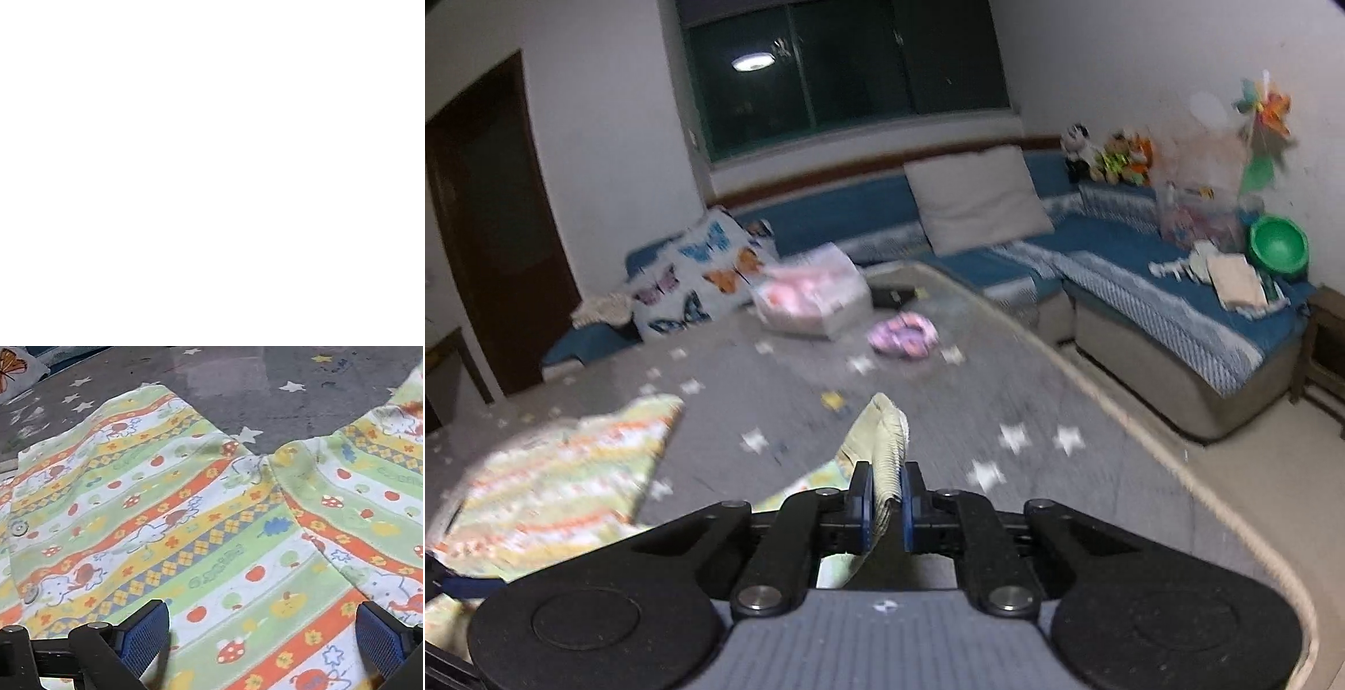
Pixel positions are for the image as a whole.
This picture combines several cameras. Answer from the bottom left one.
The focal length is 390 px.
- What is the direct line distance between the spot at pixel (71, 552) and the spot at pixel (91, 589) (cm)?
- Somewhere around 3.8 cm.
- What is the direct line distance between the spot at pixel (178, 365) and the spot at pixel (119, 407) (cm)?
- Somewhere around 12.8 cm.
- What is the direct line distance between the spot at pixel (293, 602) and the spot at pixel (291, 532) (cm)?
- Somewhere around 4.5 cm.
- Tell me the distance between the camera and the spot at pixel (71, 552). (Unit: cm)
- Depth: 23.2 cm.
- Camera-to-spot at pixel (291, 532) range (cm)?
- The depth is 20.1 cm.
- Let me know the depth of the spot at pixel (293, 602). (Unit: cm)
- It's about 16.9 cm away.
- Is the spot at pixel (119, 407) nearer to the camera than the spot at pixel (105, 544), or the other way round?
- The nearer one is the spot at pixel (105, 544).
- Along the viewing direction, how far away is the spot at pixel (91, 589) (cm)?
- I'd say 20.5 cm.
